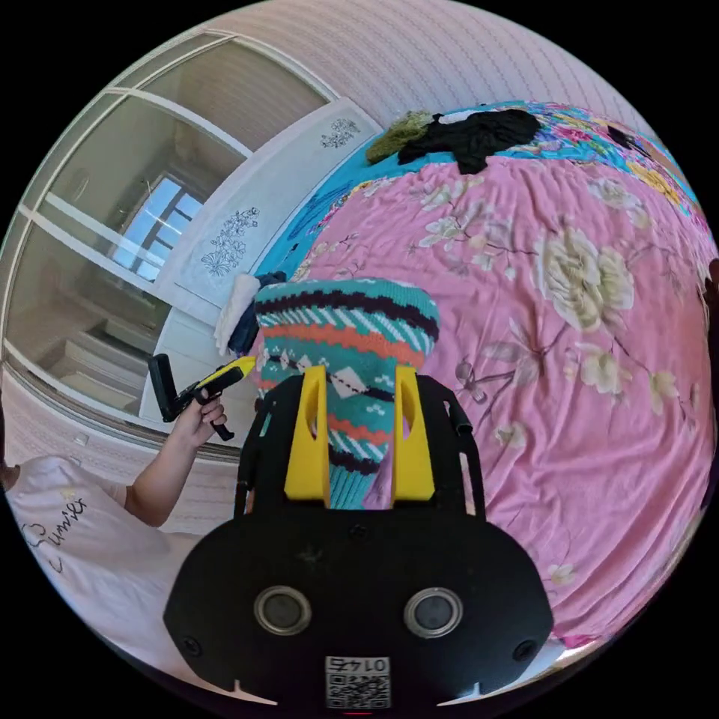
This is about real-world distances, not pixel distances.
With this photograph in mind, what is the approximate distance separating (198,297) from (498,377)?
1.268 metres

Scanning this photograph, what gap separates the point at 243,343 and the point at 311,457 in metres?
0.743

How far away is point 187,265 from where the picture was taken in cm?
77.9

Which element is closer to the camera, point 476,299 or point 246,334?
point 476,299

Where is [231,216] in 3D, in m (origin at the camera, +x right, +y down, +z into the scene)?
(-0.682, -0.798, 0.818)

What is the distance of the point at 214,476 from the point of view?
3.896 ft

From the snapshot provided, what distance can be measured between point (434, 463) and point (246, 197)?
1376 mm

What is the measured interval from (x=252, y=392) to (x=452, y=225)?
60.40 inches

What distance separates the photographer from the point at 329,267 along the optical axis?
21.14 inches

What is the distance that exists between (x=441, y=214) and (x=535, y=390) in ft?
1.293

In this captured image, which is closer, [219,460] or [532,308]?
[532,308]

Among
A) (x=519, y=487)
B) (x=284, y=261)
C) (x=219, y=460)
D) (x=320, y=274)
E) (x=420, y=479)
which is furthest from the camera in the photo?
(x=219, y=460)

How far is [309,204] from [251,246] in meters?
0.417

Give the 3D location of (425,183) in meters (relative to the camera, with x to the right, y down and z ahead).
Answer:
(0.174, -0.497, 0.423)

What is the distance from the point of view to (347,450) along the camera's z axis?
8.57 inches

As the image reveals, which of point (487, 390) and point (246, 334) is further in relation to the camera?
point (246, 334)

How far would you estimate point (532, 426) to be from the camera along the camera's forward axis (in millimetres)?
174

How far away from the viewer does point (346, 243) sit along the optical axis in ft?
1.717

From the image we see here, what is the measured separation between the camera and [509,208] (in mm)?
263

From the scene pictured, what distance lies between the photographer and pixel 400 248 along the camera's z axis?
0.393 meters

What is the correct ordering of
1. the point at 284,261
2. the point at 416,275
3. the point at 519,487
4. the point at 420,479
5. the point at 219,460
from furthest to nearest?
the point at 219,460 > the point at 284,261 > the point at 416,275 > the point at 519,487 > the point at 420,479

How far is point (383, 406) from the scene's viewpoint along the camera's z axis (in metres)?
0.212

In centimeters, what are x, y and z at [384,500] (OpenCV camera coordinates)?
(3.0, 17.0, 23.7)
